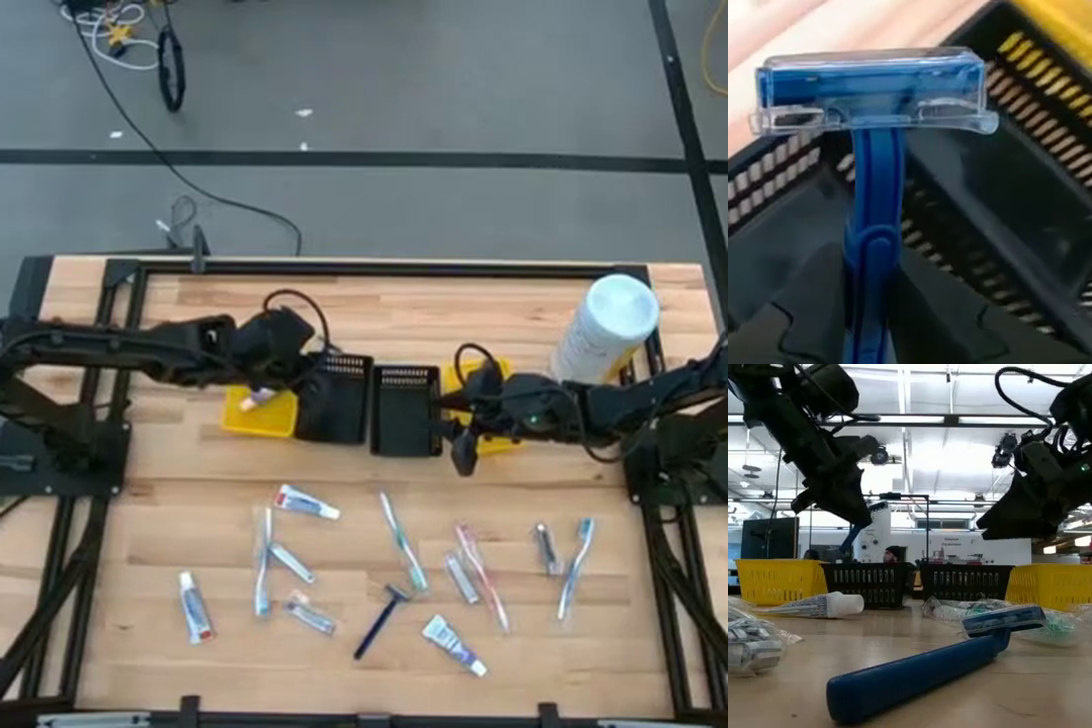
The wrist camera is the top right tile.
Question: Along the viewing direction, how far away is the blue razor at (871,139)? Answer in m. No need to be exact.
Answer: The camera is 0.09 m from the blue razor at (871,139).

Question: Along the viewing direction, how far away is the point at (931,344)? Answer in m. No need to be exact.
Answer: The camera is 0.07 m from the point at (931,344).

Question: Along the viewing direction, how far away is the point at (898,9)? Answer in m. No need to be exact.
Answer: The camera is 0.30 m from the point at (898,9).

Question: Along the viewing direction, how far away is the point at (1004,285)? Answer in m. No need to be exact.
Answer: The camera is 0.21 m from the point at (1004,285).

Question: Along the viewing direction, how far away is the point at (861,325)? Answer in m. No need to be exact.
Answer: The camera is 0.09 m from the point at (861,325).

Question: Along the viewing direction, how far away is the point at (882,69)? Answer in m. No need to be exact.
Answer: The camera is 0.08 m from the point at (882,69).

